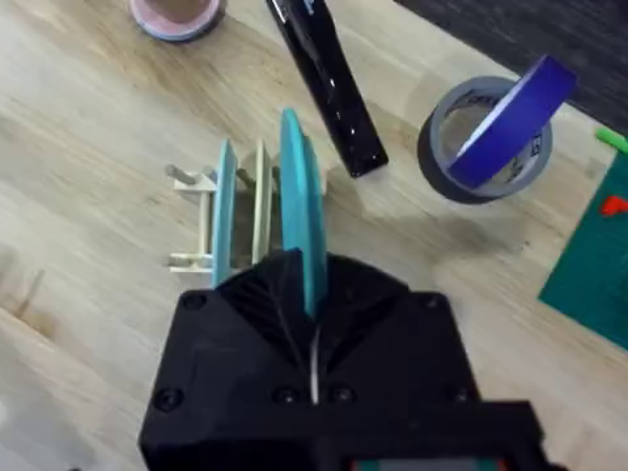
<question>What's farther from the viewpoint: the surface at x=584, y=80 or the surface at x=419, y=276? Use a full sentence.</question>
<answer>Of the surface at x=584, y=80 and the surface at x=419, y=276, the one sitting further away is the surface at x=584, y=80.</answer>
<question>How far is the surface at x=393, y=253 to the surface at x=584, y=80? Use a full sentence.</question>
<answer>The surface at x=393, y=253 and the surface at x=584, y=80 are 117.6 cm apart.</answer>
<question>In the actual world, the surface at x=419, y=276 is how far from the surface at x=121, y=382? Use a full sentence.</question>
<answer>The vector from the surface at x=419, y=276 to the surface at x=121, y=382 has a length of 26.5 cm.</answer>
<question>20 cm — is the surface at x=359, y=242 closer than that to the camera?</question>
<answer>No</answer>
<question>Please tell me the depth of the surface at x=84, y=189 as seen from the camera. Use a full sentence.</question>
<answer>The photo places the surface at x=84, y=189 at a depth of 41.2 cm.</answer>
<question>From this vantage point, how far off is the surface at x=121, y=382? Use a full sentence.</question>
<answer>Measured from the camera, the surface at x=121, y=382 is 40.0 cm away.</answer>
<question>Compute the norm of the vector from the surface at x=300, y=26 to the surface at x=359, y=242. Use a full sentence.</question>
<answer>The surface at x=300, y=26 and the surface at x=359, y=242 are 17.8 cm apart.</answer>
